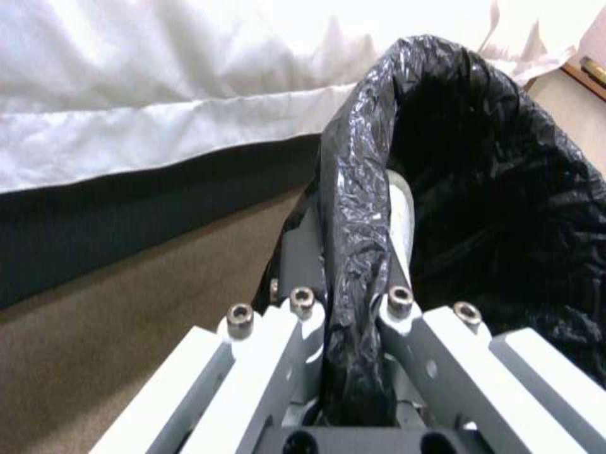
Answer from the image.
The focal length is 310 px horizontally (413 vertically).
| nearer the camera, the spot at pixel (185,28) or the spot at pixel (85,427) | spot at pixel (185,28) |
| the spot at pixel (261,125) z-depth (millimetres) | 246 |
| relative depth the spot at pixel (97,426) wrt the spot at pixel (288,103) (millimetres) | 133 |
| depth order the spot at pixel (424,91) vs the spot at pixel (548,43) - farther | spot at pixel (548,43) |
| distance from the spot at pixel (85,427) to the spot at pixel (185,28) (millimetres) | 396 |
